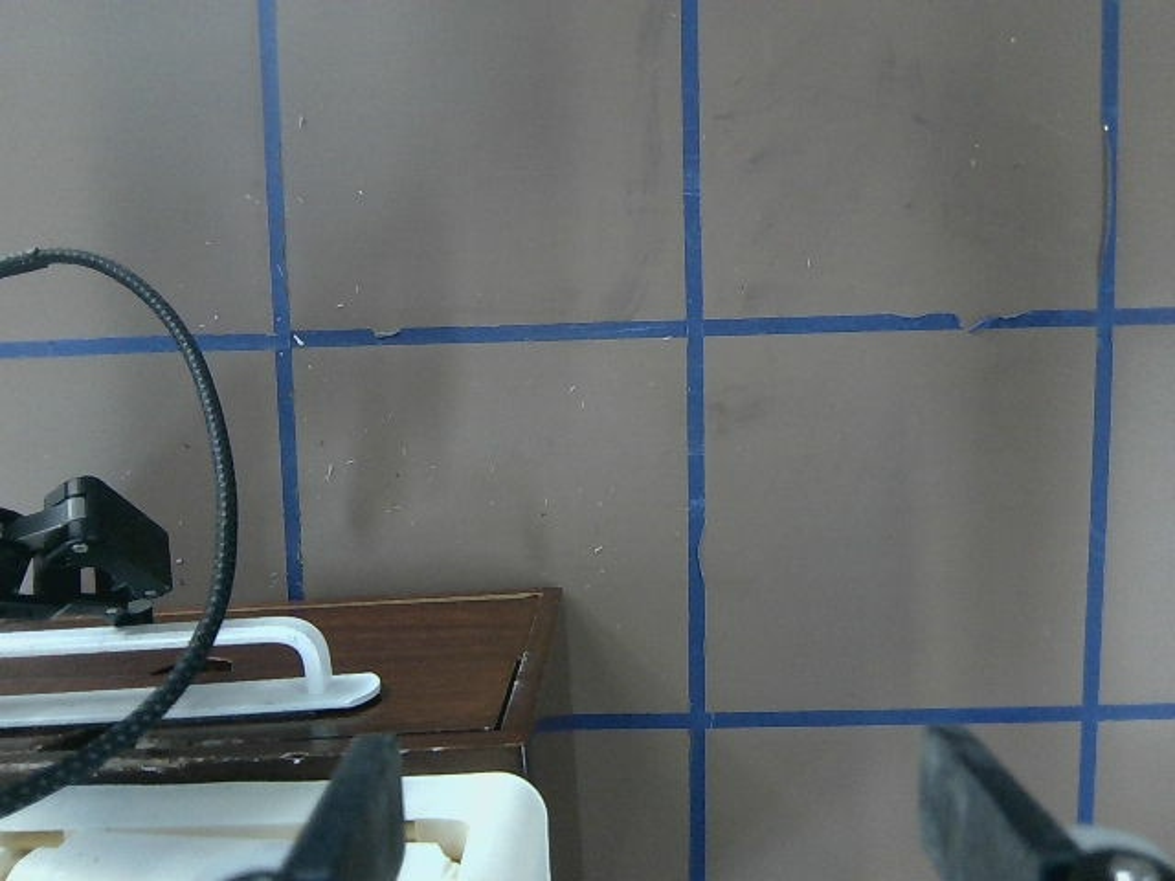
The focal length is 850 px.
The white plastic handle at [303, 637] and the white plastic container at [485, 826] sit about 13.6 cm from each other.
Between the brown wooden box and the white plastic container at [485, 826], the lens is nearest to the white plastic container.
